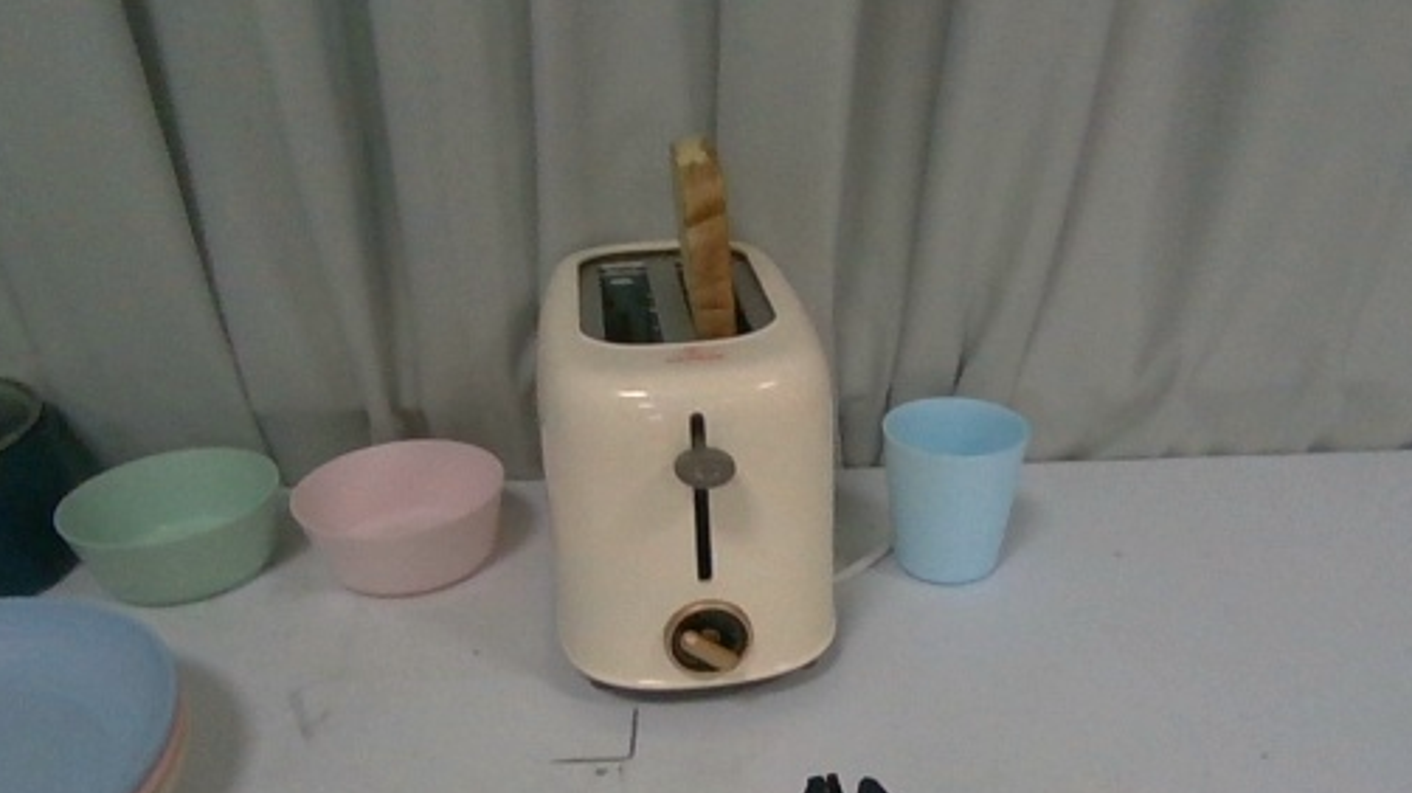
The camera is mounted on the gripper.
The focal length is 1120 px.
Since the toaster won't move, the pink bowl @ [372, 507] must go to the right in the image to meet it.
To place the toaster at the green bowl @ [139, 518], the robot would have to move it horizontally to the left in the image.
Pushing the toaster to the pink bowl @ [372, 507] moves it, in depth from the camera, farther
